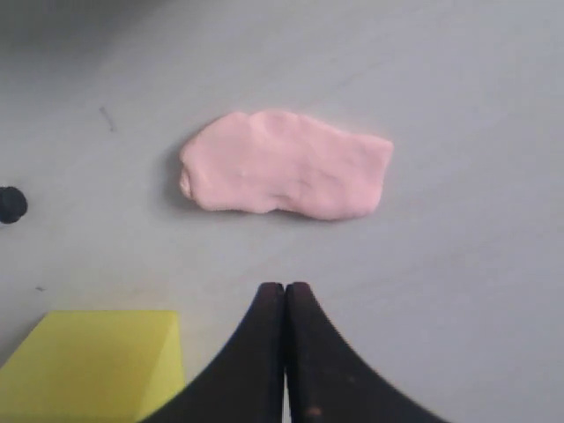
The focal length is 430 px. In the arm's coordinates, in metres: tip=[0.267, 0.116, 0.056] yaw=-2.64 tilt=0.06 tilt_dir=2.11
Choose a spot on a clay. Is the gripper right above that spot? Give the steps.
Clay: at (287, 174)
Going straight down, the gripper lands at: (282, 213)
Gap right in the image ≈ 0.002 m
Gap up in the image ≈ 0.017 m
Image right, in the arm's axes = (cos(yaw), sin(yaw)) = (cos(-2.64), sin(-2.64)) = (-0.877, -0.481)
Image up, in the arm's axes = (-sin(yaw), cos(yaw)) = (0.481, -0.877)
Move = gap right × image right + gap up × image up = 0.002 × (-0.877, -0.481) + 0.017 × (0.481, -0.877) = (0.006, -0.016) m
Target = tip + move = (0.267, 0.116) + (0.006, -0.016) = (0.273, 0.100) m
Length of the move = √(0.006² + (-0.016)²) = 0.017 m
Lined up (within 0.02 m)? 0.017 < 0.02, so yes
